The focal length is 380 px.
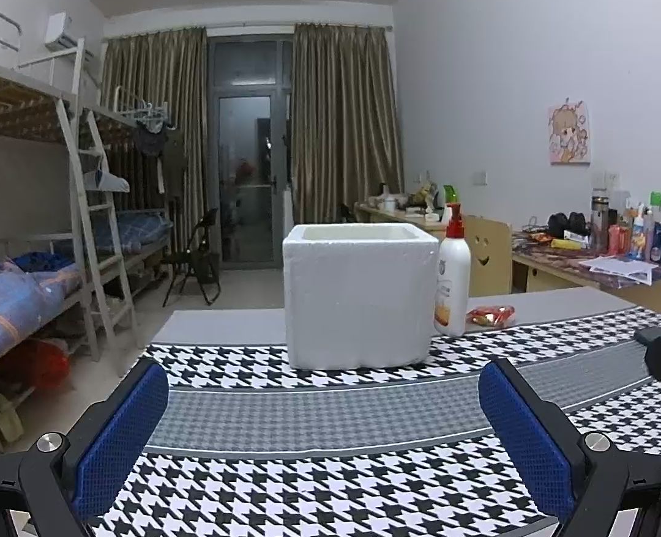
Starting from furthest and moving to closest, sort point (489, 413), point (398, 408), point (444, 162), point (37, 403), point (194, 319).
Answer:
point (444, 162), point (37, 403), point (194, 319), point (398, 408), point (489, 413)

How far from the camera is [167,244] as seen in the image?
12.026ft

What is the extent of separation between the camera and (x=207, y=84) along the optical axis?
3.518 m

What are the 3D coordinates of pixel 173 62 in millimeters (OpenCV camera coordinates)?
(-1659, -2171, 3303)

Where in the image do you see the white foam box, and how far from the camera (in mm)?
(358, 293), 421 mm

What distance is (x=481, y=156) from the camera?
7.604 ft

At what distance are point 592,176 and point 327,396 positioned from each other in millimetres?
1613

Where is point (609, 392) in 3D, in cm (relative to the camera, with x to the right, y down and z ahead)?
(32.6, 14.9, 33.4)

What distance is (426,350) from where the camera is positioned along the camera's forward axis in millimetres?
449

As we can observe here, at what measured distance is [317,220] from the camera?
12.716 feet

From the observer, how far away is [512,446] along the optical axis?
3.36 inches

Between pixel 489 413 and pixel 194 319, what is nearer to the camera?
pixel 489 413

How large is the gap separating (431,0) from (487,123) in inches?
58.40

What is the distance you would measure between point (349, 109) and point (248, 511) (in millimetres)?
3968

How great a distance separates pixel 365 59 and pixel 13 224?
3.735m

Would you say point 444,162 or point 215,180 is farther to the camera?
point 215,180

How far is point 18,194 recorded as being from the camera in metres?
2.111

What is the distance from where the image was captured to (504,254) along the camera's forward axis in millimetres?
1222
